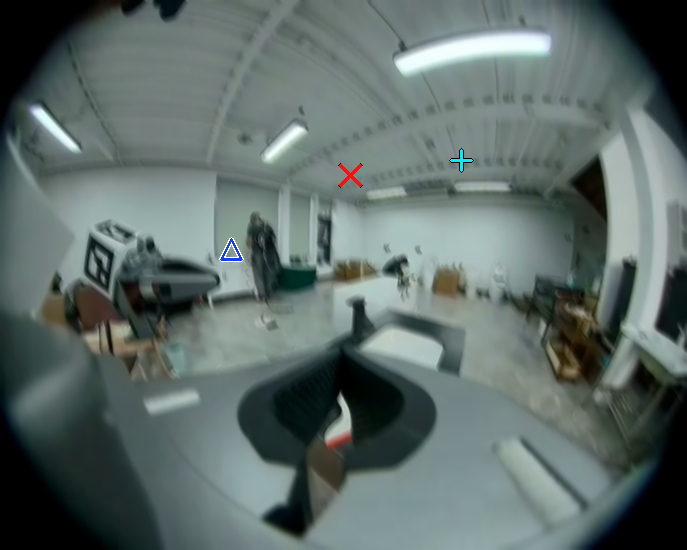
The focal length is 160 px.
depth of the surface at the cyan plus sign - 2.44 meters.
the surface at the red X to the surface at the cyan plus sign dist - 2.65 meters.
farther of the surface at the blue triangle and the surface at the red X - The surface at the red X.
